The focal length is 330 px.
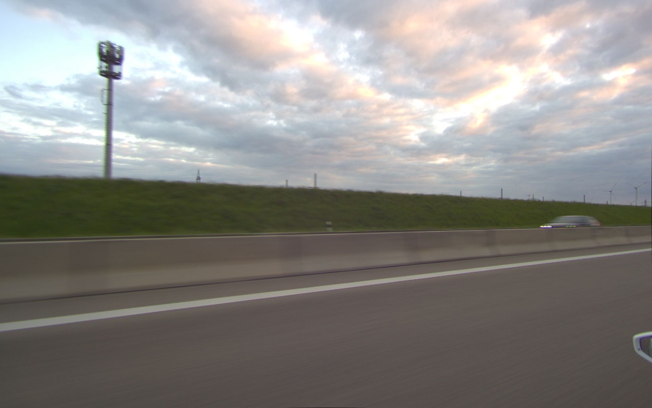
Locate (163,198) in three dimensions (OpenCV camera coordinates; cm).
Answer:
(-1375, -62, 2790)

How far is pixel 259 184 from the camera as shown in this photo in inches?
1433

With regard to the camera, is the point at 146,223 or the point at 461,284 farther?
the point at 146,223

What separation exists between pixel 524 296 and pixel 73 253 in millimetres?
7534

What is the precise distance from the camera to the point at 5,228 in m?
20.4

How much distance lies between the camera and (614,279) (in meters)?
7.53

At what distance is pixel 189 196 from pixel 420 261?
25.2 m

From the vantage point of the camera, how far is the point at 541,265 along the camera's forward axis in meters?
9.35

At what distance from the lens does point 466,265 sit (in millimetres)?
8930

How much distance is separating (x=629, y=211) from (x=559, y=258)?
9179 cm

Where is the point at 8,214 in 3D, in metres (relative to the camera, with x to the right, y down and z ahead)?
(-20.51, 0.50, 21.44)

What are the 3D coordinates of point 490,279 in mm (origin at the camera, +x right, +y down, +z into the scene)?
(3531, 1532, 7283)

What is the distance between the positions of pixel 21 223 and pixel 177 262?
73.9 ft

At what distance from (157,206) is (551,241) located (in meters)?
26.0

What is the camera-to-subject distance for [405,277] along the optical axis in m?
7.19

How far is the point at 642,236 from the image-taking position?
1705 centimetres

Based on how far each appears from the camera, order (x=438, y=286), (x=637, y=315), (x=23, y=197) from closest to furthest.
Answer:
(x=637, y=315), (x=438, y=286), (x=23, y=197)

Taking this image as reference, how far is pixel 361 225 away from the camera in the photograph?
111ft

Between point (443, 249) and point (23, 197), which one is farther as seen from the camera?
point (23, 197)

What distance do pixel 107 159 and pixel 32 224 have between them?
5508 cm

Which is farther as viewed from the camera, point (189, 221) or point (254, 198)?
point (254, 198)

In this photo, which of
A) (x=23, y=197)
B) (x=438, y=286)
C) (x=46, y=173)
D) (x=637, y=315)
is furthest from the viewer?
(x=46, y=173)

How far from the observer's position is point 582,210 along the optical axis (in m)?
65.9
